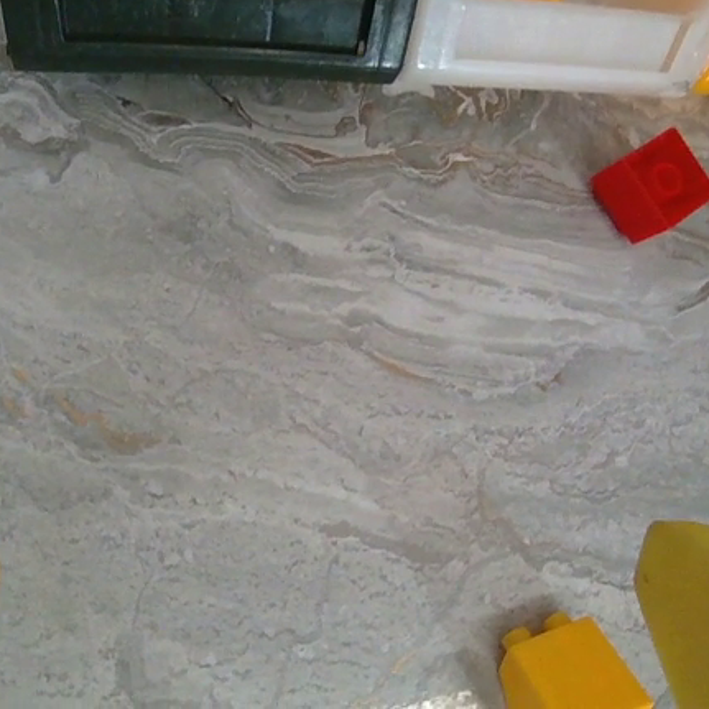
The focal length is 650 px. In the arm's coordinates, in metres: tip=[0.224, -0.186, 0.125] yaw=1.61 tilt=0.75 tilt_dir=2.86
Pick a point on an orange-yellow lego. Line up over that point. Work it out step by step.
Orange-yellow lego: at (571, 668)
Where the gripper would land: (214, 521)
Error right in the image ≈ 0.108 m
Error up in the image ≈ -0.044 m
Image right, in the arm's axes = (cos(yaw), sin(yaw)) = (cos(1.61), sin(1.61)) = (-0.039, 0.999)
Image up, in the arm's axes = (-sin(yaw), cos(yaw)) = (-0.999, -0.039)
Move = error right × image right + error up × image up = 0.108 × (-0.039, 0.999) + (-0.044) × (-0.999, -0.039) = (0.040, 0.110) m
Goal = tip + move = (0.224, -0.186) + (0.040, 0.110) = (0.264, -0.076) m
Distance to move = √(0.040² + 0.110²) = 0.117 m
Lined up already (within 0.02 m)? 0.117 ≥ 0.02, so no
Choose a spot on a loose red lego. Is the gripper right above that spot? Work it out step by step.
Loose red lego: at (653, 183)
Where the gripper would land: (214, 521)
Error right in the image ≈ 0.159 m
Error up in the image ≈ 0.120 m
Image right, in the arm's axes = (cos(yaw), sin(yaw)) = (cos(1.61), sin(1.61)) = (-0.039, 0.999)
Image up, in the arm's axes = (-sin(yaw), cos(yaw)) = (-0.999, -0.039)
Move = error right × image right + error up × image up = 0.159 × (-0.039, 0.999) + 0.120 × (-0.999, -0.039) = (-0.126, 0.154) m
Goal = tip + move = (0.224, -0.186) + (-0.126, 0.154) = (0.098, -0.032) m
Distance to move = √((-0.126)² + 0.154²) = 0.199 m
Lined up (within 0.02 m)? 0.199 ≥ 0.02, so no
